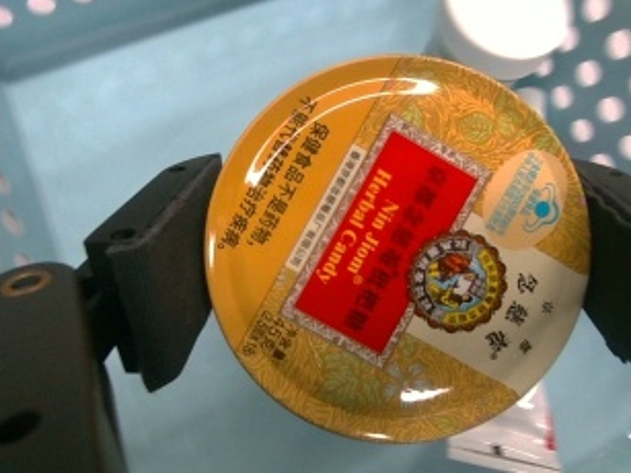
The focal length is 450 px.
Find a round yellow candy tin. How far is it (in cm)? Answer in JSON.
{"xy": [397, 229], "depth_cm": 7.3}
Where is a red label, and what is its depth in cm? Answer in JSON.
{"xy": [416, 190], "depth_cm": 7.3}
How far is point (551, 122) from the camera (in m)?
0.178
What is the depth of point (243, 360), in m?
0.072
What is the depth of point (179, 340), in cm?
7.2
